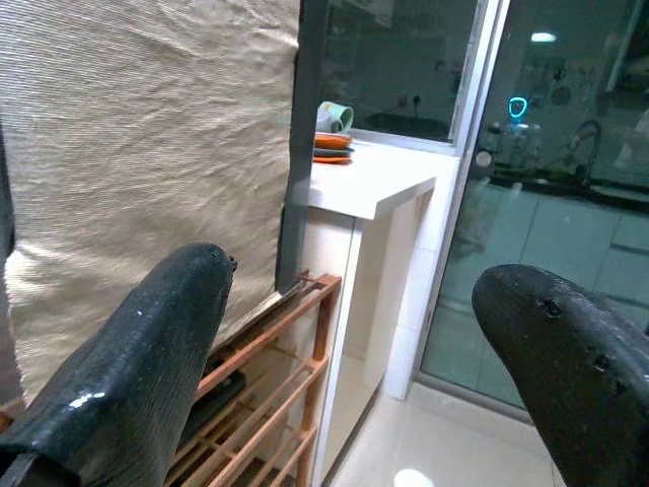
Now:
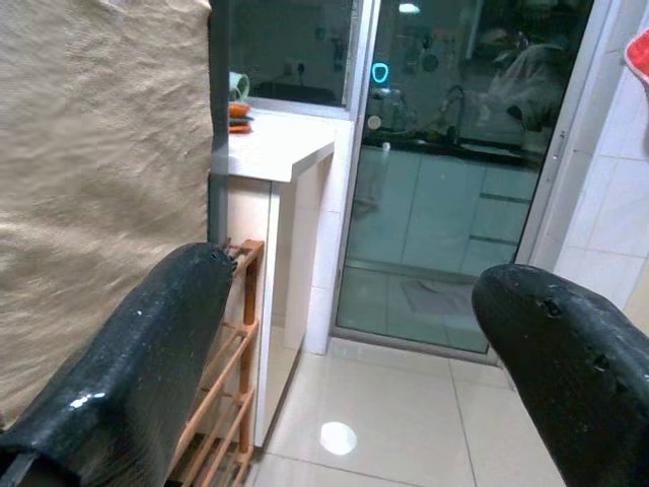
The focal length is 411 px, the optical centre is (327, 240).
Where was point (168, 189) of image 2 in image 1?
[233, 222]
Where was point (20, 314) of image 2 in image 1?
[62, 336]
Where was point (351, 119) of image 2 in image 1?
[456, 154]
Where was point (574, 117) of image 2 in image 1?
out of view
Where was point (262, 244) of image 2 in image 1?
[339, 279]
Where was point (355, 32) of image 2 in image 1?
[469, 65]
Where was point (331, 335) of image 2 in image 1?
[413, 380]
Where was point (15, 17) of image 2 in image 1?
[87, 66]
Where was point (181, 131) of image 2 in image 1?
[252, 166]
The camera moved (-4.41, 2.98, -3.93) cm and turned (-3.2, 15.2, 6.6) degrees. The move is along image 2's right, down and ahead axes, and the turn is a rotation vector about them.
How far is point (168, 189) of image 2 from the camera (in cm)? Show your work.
Same point in image 1: (233, 222)
Lens distortion: small
With the camera's turn undone = (233, 222) rotated by (3.2, -15.2, -6.6) degrees = (104, 215)
Shift in x = 104 - 168 = -64 px
Pixels from centre = 104 - 327 = -223 px
Depth = (focal length * move right - pixels from centre * move ahead) / shift = (411 * (-4.41) - (-223) * (-3.93)) / (-64) = (-1812.51 - 876.39) / (-64) = -2688.9 / (-64) = 42.0 cm
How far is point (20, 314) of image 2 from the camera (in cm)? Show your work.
Same point in image 1: (62, 336)
Lens distortion: small
With the camera's turn undone = (62, 336) rotated by (3.2, -15.2, -6.6) degrees = (-106, 376)
Shift in x = -106 - 20 = -126 px
Pixels from centre = -106 - 327 = -433 px
Depth = (focal length * move right - pixels from centre * move ahead) / shift = (411 * (-4.41) - (-433) * (-3.93)) / (-126) = (-1812.51 - 1701.69) / (-126) = -3514.2 / (-126) = 27.9 cm
